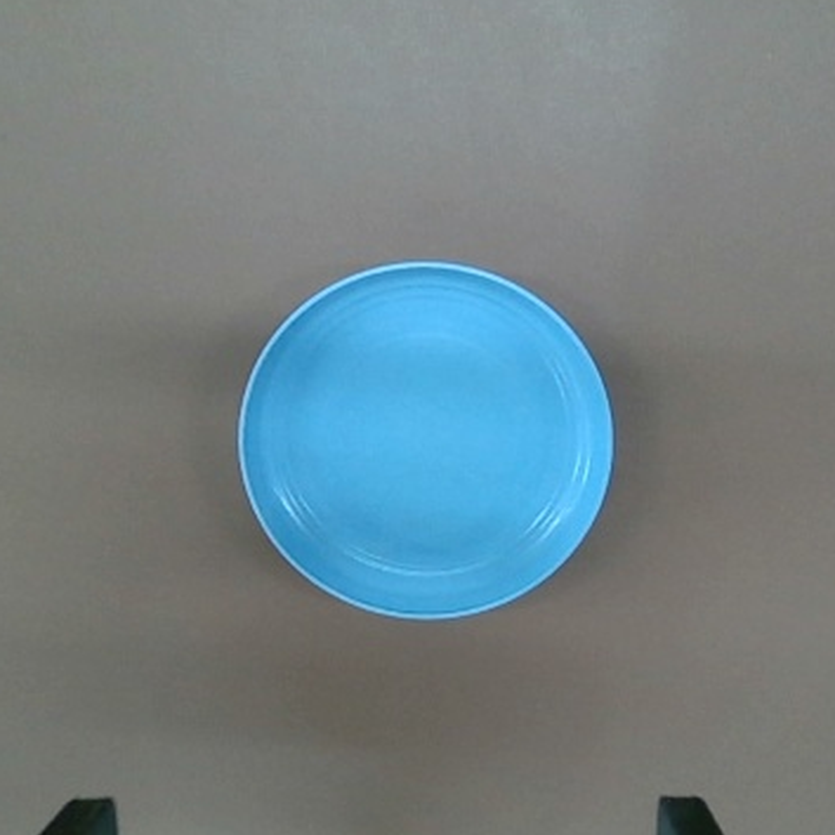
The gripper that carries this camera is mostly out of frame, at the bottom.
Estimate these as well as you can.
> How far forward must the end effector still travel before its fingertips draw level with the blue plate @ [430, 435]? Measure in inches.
13.5
